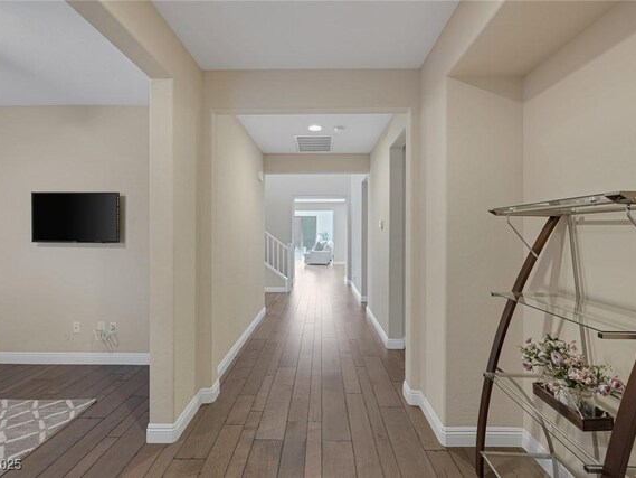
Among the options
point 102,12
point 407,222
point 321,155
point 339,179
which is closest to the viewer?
point 102,12

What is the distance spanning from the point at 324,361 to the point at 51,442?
2211 mm

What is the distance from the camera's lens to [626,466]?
3.29ft

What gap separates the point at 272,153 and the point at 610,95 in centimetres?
427

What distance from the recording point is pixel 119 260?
134 inches

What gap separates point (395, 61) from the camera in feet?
8.19

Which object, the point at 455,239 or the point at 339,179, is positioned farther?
the point at 339,179

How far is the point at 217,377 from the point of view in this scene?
113 inches

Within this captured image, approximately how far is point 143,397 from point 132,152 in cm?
222

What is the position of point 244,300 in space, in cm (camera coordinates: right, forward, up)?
(-89, 421, -74)

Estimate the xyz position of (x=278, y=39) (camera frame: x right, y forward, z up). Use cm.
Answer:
(-25, 223, 126)

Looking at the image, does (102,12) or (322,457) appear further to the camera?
(322,457)

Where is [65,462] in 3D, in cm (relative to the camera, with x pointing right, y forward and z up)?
(-144, 199, -127)

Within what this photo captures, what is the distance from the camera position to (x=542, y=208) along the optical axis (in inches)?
55.5

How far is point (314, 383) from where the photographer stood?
3.03 m

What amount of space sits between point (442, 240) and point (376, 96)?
3.97ft

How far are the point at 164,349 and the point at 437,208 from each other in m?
1.93

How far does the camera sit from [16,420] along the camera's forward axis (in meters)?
2.43

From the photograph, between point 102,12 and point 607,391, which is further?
point 102,12

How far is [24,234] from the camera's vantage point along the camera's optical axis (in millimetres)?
3408

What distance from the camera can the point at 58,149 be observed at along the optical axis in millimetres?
3386

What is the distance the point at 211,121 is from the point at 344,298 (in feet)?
16.1

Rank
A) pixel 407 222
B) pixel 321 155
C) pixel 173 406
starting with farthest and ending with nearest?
pixel 321 155 > pixel 407 222 > pixel 173 406
